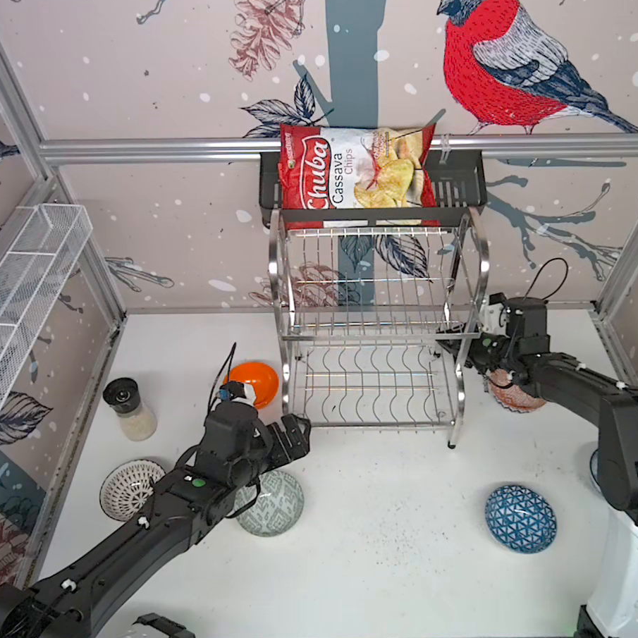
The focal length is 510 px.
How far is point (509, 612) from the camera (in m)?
0.81
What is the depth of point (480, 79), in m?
0.91
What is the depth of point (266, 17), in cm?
83.5
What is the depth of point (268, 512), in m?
0.90
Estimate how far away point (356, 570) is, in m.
0.85
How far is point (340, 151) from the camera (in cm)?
88.6
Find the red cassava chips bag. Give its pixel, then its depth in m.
(323, 166), 0.908 m
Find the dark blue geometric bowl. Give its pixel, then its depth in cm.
(516, 516), 89.7 cm
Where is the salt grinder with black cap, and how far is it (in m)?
(123, 395), 0.948 m
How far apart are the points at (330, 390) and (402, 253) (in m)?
0.39
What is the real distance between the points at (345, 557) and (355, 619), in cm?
9.6
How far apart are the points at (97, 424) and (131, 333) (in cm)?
27.4
